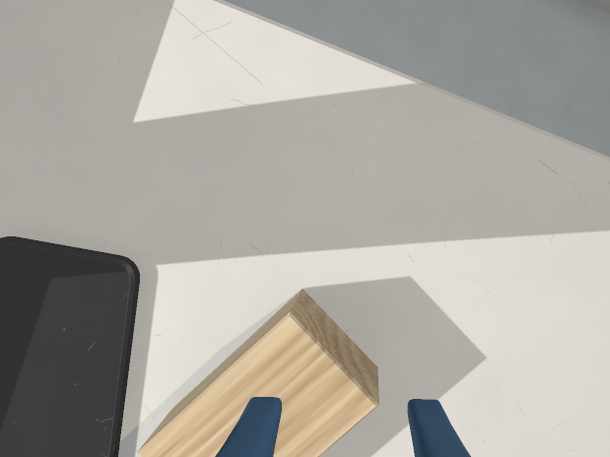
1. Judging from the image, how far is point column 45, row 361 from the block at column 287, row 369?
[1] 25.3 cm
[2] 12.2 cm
2
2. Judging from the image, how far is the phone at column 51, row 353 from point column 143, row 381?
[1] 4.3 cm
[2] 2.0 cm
1
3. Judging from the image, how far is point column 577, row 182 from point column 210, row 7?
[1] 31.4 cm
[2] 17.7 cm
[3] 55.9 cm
2
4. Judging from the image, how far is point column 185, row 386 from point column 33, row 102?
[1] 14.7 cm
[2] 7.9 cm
1
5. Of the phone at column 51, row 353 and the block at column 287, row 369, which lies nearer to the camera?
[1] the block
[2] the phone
1
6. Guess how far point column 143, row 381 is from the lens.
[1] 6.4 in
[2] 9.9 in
2
